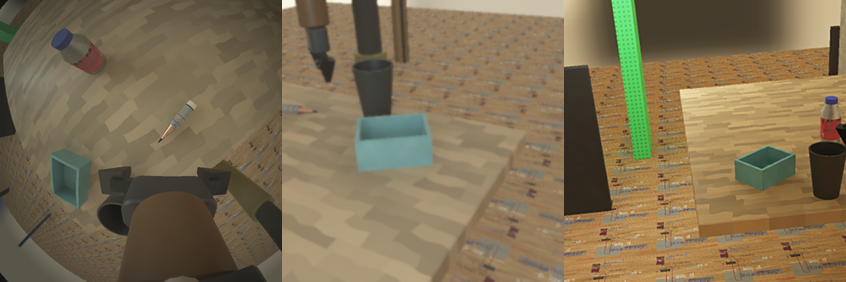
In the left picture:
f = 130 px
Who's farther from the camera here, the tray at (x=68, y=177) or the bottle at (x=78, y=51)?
The tray
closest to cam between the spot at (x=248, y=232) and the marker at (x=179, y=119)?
The marker at (x=179, y=119)
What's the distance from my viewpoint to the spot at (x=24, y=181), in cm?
Around 132.6 cm
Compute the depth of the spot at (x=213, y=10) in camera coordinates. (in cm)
Around 15.0 cm
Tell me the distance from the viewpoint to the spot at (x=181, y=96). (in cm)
Around 20.7 cm
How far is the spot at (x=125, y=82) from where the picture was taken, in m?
Around 0.217 m
